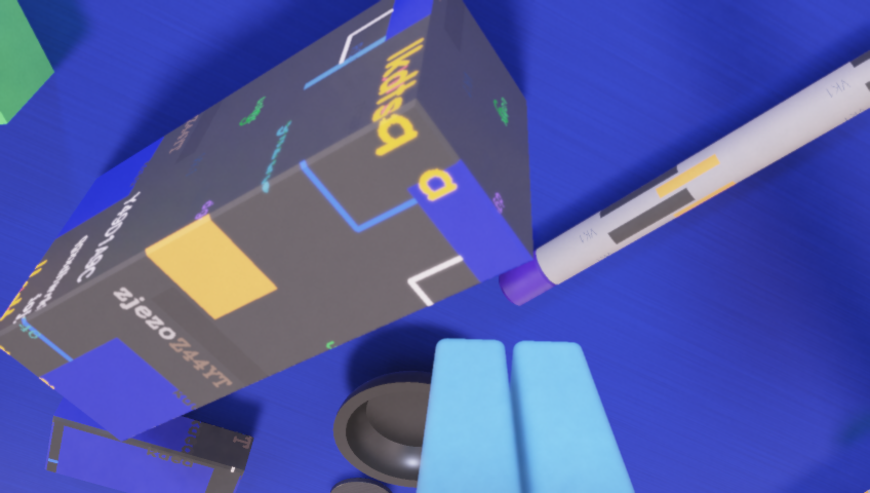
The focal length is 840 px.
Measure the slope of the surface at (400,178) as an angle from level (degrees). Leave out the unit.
0
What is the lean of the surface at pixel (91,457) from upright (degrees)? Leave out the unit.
90
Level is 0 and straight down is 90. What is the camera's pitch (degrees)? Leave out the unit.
51
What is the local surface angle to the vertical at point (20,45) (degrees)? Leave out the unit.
0
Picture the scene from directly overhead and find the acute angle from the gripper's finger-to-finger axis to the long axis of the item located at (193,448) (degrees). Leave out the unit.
20
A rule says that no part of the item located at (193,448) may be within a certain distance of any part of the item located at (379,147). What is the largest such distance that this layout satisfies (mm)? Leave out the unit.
64
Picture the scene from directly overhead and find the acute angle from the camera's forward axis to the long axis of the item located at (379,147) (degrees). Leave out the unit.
52
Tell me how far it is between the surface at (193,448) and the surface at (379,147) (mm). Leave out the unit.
172
